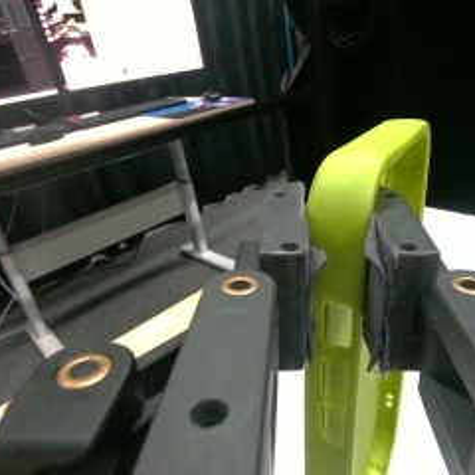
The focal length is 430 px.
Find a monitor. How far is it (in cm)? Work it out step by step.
Location: (125, 40)
Endpoints: (49, 46), (194, 22)
Size in the image = √((194 - 49)² + (46 - 22)²) = 147 px
Physical size ≈ 57.7 cm
Distance from the camera = focal length × physical size / size in the image = 430 × 57.7 / 147 = 168.8 cm
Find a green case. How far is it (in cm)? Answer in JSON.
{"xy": [382, 161], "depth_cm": 10.5}
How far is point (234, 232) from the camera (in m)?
2.281
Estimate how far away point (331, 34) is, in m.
1.477
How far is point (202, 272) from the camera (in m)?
1.962
